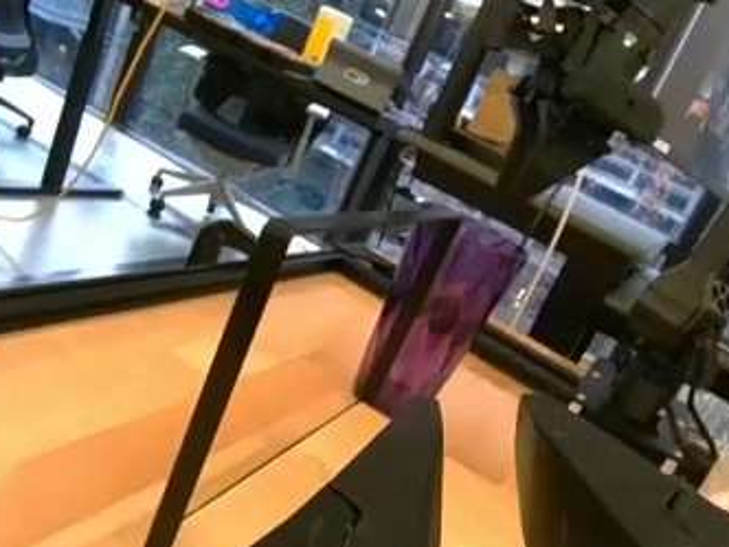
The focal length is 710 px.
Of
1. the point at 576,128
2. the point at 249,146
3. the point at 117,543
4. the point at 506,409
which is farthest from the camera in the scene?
the point at 249,146

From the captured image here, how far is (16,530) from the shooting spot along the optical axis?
299 mm

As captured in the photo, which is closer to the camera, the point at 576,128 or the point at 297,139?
the point at 576,128

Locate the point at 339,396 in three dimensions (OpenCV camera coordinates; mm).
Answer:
(-19, 93, 536)

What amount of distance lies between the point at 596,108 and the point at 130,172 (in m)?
2.81

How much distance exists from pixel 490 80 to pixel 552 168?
0.59m

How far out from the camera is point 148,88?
3105 mm

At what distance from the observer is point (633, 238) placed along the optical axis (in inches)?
38.29

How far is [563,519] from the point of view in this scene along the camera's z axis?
0.08 meters

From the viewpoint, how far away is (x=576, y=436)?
3.50 inches

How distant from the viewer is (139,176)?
3.03 m

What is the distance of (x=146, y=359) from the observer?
470 mm

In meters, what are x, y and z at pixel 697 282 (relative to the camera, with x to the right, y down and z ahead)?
(0.317, 0.008, 0.662)

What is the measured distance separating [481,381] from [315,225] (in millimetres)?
482

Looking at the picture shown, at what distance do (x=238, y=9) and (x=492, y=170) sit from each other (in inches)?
51.89

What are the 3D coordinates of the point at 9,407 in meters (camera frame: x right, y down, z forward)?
(-0.183, 0.069, 0.371)

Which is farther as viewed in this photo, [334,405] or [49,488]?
[334,405]

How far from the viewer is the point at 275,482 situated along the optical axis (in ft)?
1.09

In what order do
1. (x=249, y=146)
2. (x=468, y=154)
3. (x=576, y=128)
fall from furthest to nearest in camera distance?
(x=249, y=146)
(x=468, y=154)
(x=576, y=128)

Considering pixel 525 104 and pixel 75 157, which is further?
pixel 75 157

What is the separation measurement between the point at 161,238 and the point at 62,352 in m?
2.33

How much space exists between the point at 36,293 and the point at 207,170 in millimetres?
2739

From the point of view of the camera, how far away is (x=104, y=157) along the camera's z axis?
301.0 cm
